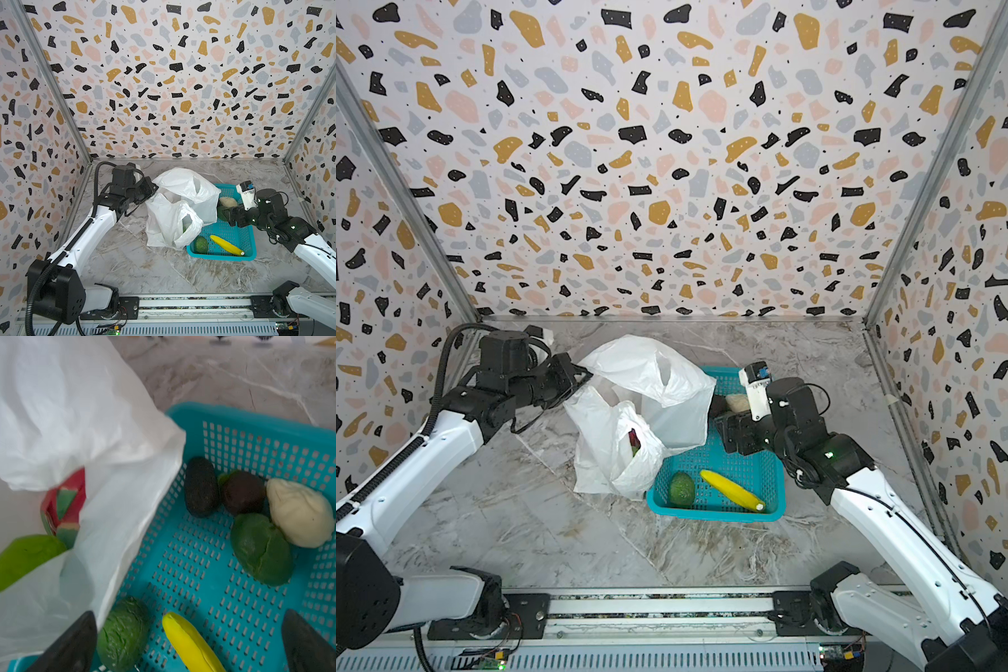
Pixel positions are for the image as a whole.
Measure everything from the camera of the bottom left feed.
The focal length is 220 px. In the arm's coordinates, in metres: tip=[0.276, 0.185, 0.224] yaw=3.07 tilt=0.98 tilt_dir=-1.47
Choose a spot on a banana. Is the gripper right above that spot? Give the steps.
Banana: pixel (196, 651)
Spot straight below the gripper: (227, 619)
Offset right in the picture ≈ -0.033 m
Offset up in the picture ≈ -0.027 m
Picture right, in the arm's axes = (cos(yaw), sin(yaw)) = (cos(3.07), sin(3.07)) = (-0.997, 0.072)
Picture up, in the arm's axes = (-sin(yaw), cos(yaw)) = (-0.072, -0.997)
Move = offset right × picture right + offset up × picture up = -0.033 × (-0.997, 0.072) + (-0.027) × (-0.072, -0.997) = (0.035, 0.025) m
New position = tip + move = (0.276, 0.185) + (0.035, 0.025) = (0.311, 0.210) m
Distance to move = √(0.035² + 0.025²) = 0.043 m
Lined up (within 0.02 m)? 0.043 ≥ 0.02, so no
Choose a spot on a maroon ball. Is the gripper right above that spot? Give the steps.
Maroon ball: pixel (242, 496)
Spot straight below the gripper: (227, 619)
Offset right in the picture ≈ 0.035 m
Offset up in the picture ≈ 0.130 m
Picture right, in the arm's axes = (cos(yaw), sin(yaw)) = (cos(3.07), sin(3.07)) = (-0.997, 0.072)
Picture up, in the arm's axes = (-sin(yaw), cos(yaw)) = (-0.072, -0.997)
Move = offset right × picture right + offset up × picture up = 0.035 × (-0.997, 0.072) + 0.130 × (-0.072, -0.997) = (-0.044, -0.127) m
New position = tip + move = (0.276, 0.185) + (-0.044, -0.127) = (0.232, 0.058) m
Distance to move = √((-0.044)² + (-0.127)²) = 0.134 m
Lined up (within 0.02 m)? 0.134 ≥ 0.02, so no
